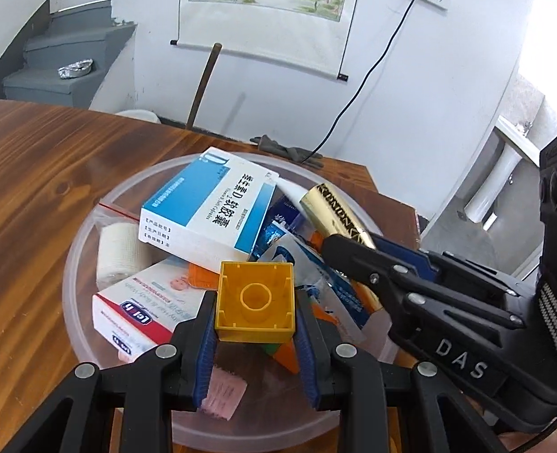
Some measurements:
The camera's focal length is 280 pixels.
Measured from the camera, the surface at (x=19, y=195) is 19.0 centimeters away.
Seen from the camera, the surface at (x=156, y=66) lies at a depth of 109.4 centimeters.
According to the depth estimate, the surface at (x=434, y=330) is 7.2 centimeters from the camera.
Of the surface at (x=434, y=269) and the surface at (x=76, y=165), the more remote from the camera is the surface at (x=76, y=165).
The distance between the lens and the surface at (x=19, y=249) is 15.4 centimeters.
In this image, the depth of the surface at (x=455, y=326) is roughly 6.6 centimeters.
